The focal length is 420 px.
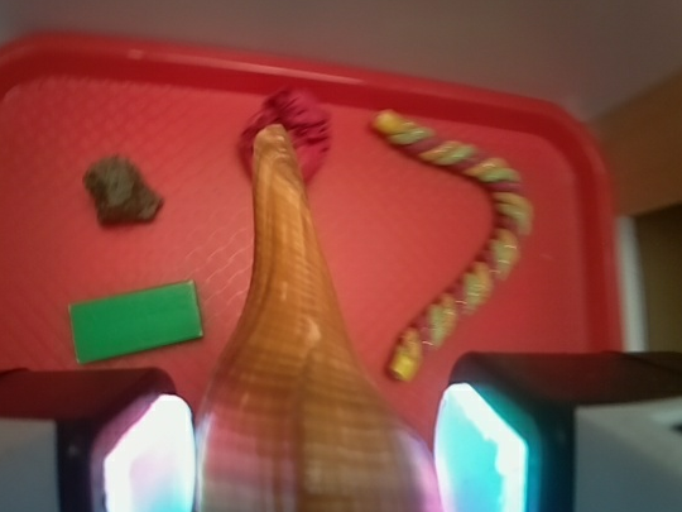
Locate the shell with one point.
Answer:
(291, 304)

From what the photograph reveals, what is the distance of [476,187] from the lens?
28.3 cm

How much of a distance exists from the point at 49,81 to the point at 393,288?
233 mm

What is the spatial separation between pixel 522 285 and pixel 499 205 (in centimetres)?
5.4

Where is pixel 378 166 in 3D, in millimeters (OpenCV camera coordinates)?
(24, -56, 264)

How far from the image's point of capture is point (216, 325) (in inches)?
8.67

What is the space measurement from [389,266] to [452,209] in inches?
2.34

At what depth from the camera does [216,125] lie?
23.7 cm

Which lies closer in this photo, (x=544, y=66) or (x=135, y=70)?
(x=135, y=70)

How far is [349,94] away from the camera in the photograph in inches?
10.19

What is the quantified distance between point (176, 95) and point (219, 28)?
0.149 ft

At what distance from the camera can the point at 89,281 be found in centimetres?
20.4

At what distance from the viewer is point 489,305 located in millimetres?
273

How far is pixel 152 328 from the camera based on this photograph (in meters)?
0.195

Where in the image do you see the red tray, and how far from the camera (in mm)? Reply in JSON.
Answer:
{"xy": [28, 63], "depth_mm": 202}

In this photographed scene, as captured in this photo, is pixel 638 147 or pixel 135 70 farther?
pixel 638 147

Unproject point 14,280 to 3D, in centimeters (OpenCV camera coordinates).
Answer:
(-16.8, 1.3, 19.3)

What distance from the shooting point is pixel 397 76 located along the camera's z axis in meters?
0.265

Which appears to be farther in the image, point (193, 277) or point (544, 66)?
point (544, 66)
